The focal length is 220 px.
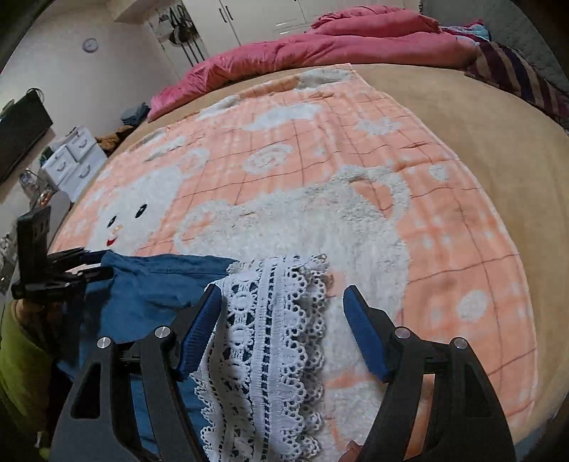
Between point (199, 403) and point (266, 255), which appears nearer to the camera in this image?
point (199, 403)

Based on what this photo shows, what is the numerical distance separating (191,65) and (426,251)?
3.63m

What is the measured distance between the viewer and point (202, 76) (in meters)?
0.79

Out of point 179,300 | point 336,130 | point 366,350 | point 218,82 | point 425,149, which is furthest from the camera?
point 218,82

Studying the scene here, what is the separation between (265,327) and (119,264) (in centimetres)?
21.6

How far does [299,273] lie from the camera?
4.91 inches

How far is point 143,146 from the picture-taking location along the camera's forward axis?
57.8 cm

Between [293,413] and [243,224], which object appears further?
[243,224]

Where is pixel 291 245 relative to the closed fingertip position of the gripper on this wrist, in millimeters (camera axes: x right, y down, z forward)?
(6, -28, 46)

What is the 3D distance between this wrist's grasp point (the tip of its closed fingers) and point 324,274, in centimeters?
3.6

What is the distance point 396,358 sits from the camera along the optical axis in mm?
61

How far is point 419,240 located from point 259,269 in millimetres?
118

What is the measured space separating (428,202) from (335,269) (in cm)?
10.2

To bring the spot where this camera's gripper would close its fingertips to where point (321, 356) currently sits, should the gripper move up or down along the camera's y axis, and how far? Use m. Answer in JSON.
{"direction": "down", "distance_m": 0.035}

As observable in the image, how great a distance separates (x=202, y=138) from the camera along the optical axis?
1.308ft

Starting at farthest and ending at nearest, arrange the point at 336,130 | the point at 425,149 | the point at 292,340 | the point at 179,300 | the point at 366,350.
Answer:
the point at 336,130, the point at 425,149, the point at 179,300, the point at 292,340, the point at 366,350

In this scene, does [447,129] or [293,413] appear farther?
[447,129]

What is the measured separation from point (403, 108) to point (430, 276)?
273mm

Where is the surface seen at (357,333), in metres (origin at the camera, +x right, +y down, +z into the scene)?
(0.035, 0.047, 0.091)

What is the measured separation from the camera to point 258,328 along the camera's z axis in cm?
10.7

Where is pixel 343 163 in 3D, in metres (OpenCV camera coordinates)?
(0.063, -0.074, 0.216)

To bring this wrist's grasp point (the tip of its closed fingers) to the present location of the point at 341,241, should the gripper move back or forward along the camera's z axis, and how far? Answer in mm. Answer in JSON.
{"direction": "forward", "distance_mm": 33}

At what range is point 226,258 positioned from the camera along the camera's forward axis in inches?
7.07

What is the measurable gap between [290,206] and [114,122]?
2642mm

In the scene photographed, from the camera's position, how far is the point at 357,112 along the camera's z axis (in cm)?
27.8

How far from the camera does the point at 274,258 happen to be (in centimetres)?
13.4

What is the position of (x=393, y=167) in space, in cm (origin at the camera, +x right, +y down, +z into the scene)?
(11.0, -6.6, 19.1)
